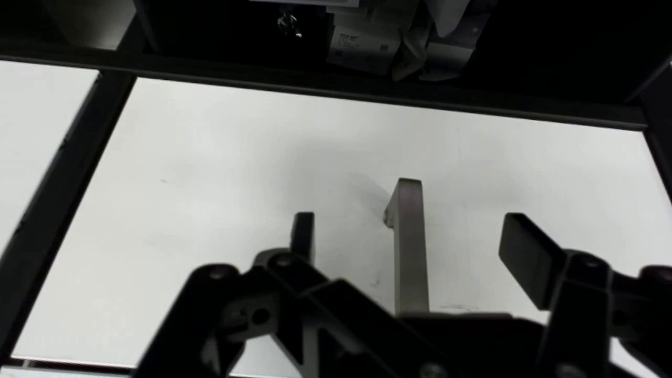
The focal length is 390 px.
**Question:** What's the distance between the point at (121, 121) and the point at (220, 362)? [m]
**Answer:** 0.189m.

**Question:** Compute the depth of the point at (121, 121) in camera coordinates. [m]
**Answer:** 0.229m.

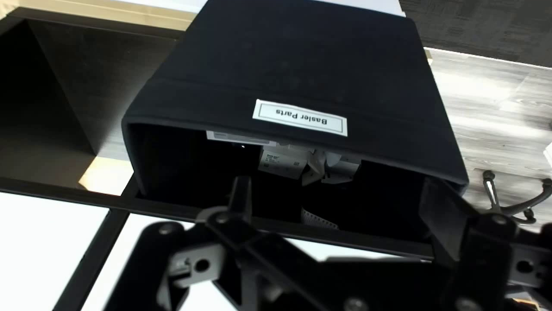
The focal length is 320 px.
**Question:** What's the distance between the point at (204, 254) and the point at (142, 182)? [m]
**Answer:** 0.272m.

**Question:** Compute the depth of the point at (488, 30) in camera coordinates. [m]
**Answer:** 1.394m.

